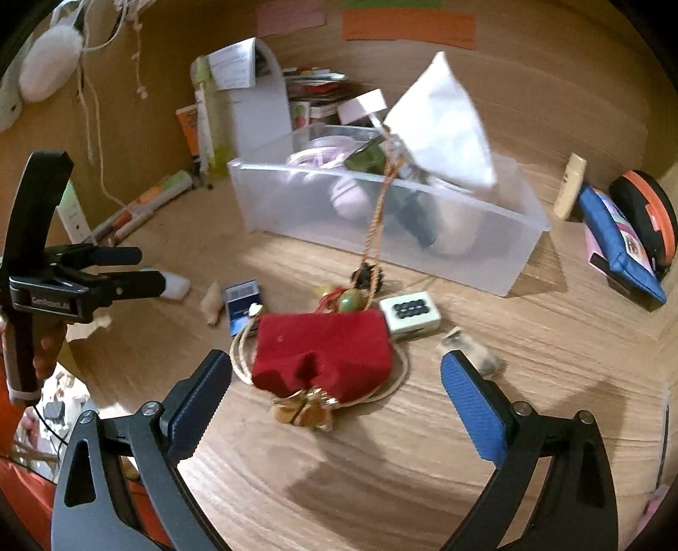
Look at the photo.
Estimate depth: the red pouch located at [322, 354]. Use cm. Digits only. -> 13.2
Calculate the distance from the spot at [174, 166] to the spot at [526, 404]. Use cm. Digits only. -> 54.2
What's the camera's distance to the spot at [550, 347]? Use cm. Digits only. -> 14.0
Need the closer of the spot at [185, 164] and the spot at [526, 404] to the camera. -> spot at [526, 404]
